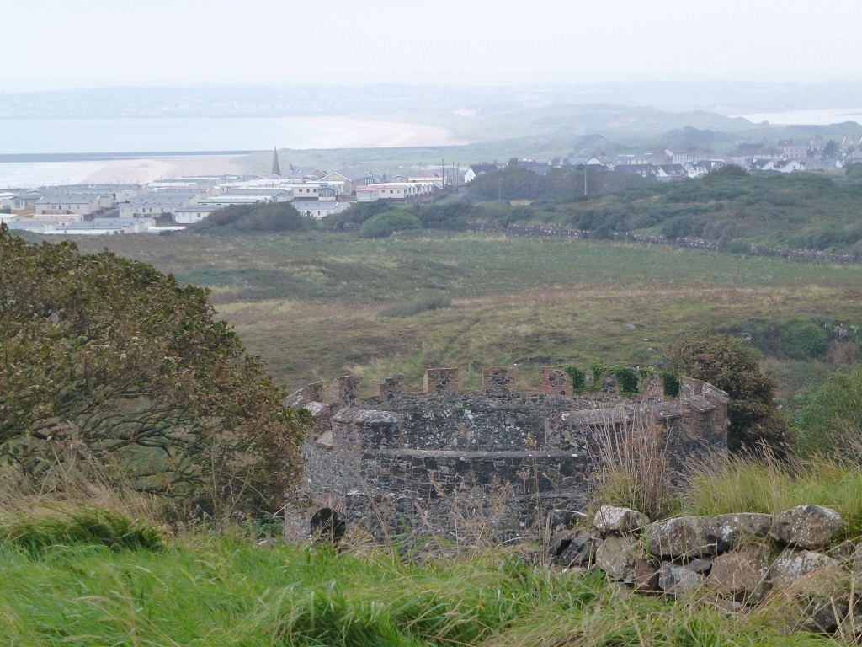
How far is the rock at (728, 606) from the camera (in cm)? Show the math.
Edge pixels: (712, 602), (744, 608)
Actual size ≈ 17.3 cm
Apparent size = √((744 - 712)² + (608 - 602)²) = 33 px
Focal length ≈ 2580 px
Depth = focal length × actual size / apparent size = 2580 × 17.3 / 33 = 1352.5 cm
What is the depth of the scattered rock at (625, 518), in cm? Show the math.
Edge pixels: (594, 514), (649, 522)
Actual size ≈ 27.3 cm
Apparent size = √((649 - 594)² + (522 - 514)²) = 56 px
Depth = focal length × actual size / apparent size = 2580 × 27.3 / 56 = 1257.8 cm
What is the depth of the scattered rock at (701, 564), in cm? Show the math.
Edge pixels: (688, 565), (712, 565)
Actual size ≈ 11.4 cm
Apparent size = 712 - 688 = 24 px
Depth = focal length × actual size / apparent size = 2580 × 11.4 / 24 = 1225.5 cm
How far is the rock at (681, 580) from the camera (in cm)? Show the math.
Edge pixels: (658, 578), (703, 578)
Actual size ≈ 21.4 cm
Apparent size = 703 - 658 = 45 px
Depth = focal length × actual size / apparent size = 2580 × 21.4 / 45 = 1226.9 cm
